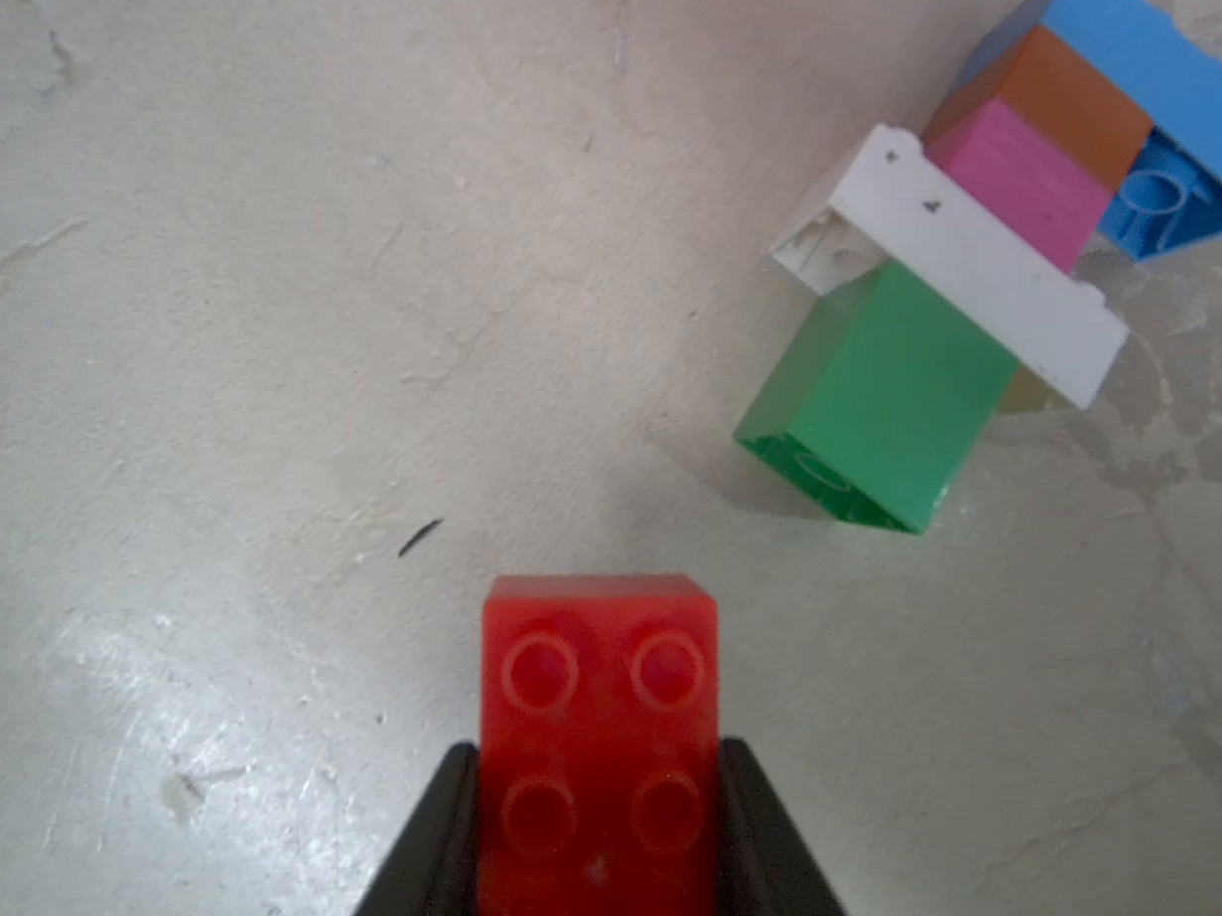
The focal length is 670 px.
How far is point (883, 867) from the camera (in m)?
0.152
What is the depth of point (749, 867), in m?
0.073
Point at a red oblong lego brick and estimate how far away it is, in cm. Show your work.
Pixel: (602, 648)
Opposite edges: (479, 793), (715, 793)
Apparent size = 715 − 479 = 236 px
Real size ≈ 3.0 cm
Depth = focal length × real size ÷ apparent size = 670 × 3.0 ÷ 236 = 8.5 cm
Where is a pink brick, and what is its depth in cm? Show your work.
Pixel: (1005, 164)
Opposite edges: (959, 124), (1090, 235)
Apparent size = √((1090 − 959)² + (235 − 124)²) = 172 px
Real size ≈ 3.3 cm
Depth = focal length × real size ÷ apparent size = 670 × 3.3 ÷ 172 = 12.9 cm
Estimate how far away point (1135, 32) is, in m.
0.139
